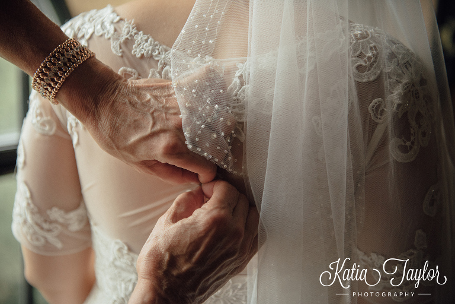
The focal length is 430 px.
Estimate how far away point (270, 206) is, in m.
0.356
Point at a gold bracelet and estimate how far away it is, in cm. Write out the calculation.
Position in the image: (58, 67)
Opposite edges: (38, 91), (80, 43)
Apparent span = √((80 - 38)² + (91 - 43)²) = 64 px
Real span ≈ 5.6 cm
Distance = focal length · real span / apparent span = 430 · 5.6 / 64 = 37.6 cm
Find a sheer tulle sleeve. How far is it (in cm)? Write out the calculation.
Position in the image: (48, 186)
Opposite edges: (35, 92), (55, 254)
Apparent span = √((55 - 35)² + (254 - 92)²) = 163 px
Real span ≈ 18.2 cm
Distance = focal length · real span / apparent span = 430 · 18.2 / 163 = 48.0 cm
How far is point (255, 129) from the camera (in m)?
0.358
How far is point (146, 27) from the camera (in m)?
0.414
